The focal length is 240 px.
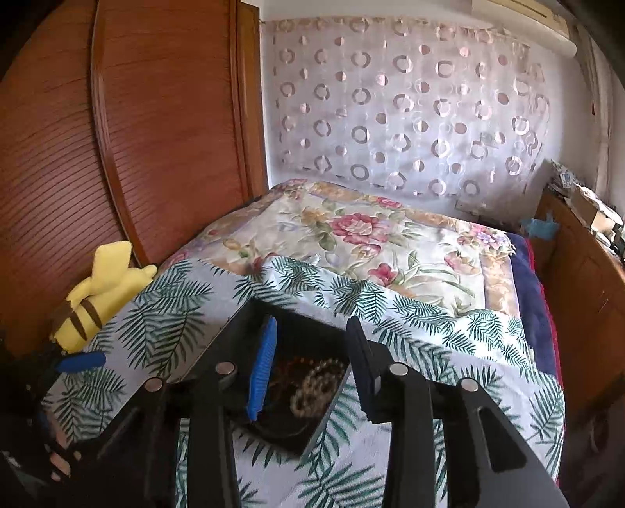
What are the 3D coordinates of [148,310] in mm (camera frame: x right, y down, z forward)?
(-260, 76, 315)

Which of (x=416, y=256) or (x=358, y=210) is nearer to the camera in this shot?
(x=416, y=256)

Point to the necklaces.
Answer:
(316, 383)

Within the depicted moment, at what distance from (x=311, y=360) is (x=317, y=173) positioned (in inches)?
80.65

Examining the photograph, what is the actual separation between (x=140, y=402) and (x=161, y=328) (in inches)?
11.39

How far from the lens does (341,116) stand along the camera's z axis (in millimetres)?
1674

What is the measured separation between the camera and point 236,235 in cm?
91.3

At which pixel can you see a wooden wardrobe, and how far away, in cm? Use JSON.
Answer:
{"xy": [136, 136], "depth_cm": 60.4}

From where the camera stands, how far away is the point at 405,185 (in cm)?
179.5

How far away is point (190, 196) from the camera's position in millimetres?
950

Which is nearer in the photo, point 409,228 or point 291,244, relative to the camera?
point 291,244

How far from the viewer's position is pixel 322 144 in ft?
6.21

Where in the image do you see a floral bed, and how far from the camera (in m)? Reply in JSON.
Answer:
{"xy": [371, 242], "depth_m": 0.944}

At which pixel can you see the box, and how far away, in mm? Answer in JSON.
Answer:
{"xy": [300, 394], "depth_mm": 207}

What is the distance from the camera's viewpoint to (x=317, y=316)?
0.24 metres

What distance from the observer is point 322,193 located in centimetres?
128.6

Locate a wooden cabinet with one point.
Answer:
[578, 281]

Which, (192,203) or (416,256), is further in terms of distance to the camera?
(192,203)

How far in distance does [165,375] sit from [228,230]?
774 mm

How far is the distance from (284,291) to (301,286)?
0.05m

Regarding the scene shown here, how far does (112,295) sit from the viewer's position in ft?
1.56

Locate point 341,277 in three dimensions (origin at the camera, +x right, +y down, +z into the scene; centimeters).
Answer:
(9.7, 4.5, 76.5)
